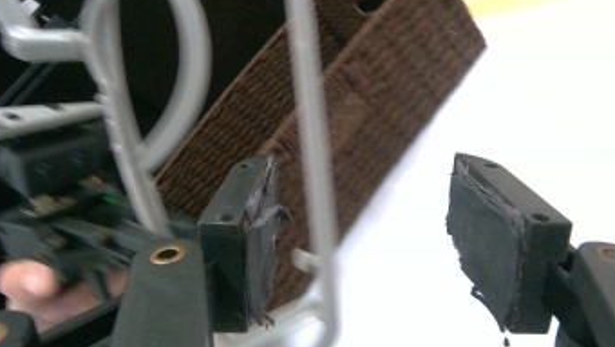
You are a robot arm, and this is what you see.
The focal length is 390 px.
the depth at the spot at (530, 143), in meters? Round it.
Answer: Approximately 0.29 m.
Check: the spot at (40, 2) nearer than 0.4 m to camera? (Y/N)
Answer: N
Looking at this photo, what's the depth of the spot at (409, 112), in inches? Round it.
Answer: Maybe 15 in.
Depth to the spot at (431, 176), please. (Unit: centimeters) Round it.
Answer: Close to 34 cm.
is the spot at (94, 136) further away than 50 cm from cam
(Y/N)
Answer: N
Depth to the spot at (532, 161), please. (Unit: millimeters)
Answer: Somewhere near 279 mm.
